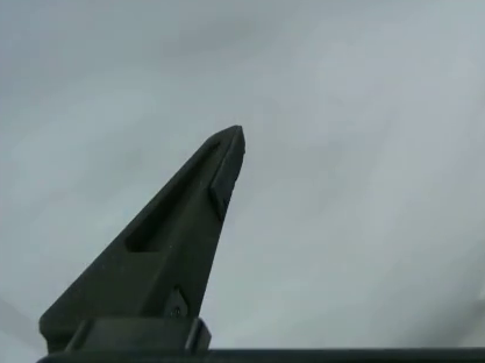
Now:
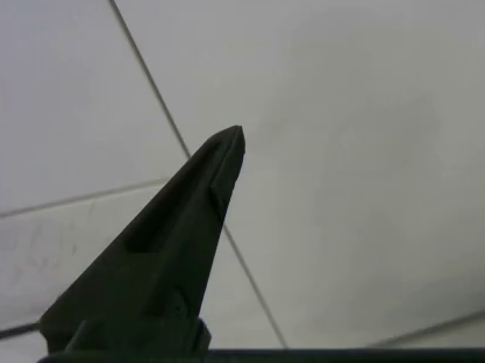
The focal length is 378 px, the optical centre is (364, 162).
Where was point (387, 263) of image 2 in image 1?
out of view
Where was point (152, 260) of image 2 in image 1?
on the gripper
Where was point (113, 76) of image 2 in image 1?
out of view
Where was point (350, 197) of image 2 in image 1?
[274, 343]
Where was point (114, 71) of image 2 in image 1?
out of view
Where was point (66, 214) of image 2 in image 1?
out of view
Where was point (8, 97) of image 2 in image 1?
out of view
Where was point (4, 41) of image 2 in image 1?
out of view
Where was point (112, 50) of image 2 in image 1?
out of view
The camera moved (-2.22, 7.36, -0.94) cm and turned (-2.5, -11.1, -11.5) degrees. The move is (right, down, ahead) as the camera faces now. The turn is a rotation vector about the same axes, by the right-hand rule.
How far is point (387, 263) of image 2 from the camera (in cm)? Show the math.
In image 1: out of view, so can't triangulate
Depth by eye ≈ 35.9 cm
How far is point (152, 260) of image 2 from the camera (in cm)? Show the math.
In image 1: it moves with the camera, so can't triangulate
Depth by eye ≈ 7.4 cm
